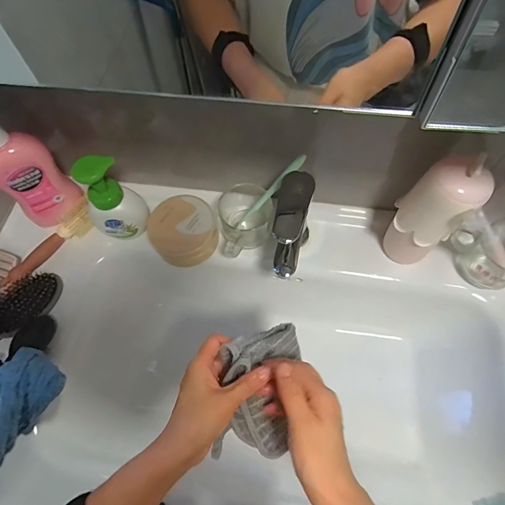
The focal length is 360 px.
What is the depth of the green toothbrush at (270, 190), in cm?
52.6
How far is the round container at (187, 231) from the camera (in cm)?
58.5
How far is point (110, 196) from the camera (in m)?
0.522
